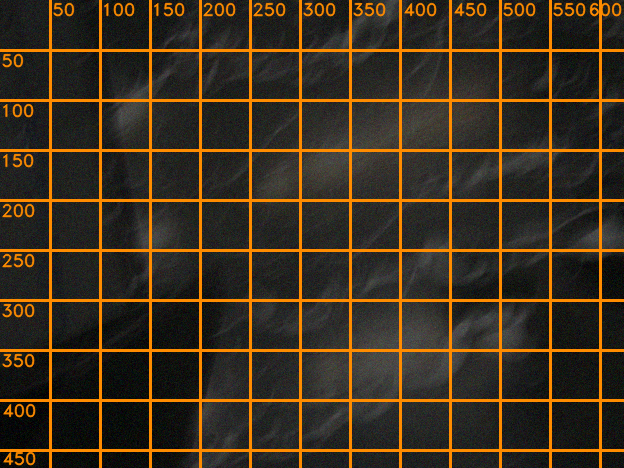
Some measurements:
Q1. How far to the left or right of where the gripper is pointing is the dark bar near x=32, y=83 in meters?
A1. 0.240 left

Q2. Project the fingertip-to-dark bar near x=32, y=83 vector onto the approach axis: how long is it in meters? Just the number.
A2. 0.228

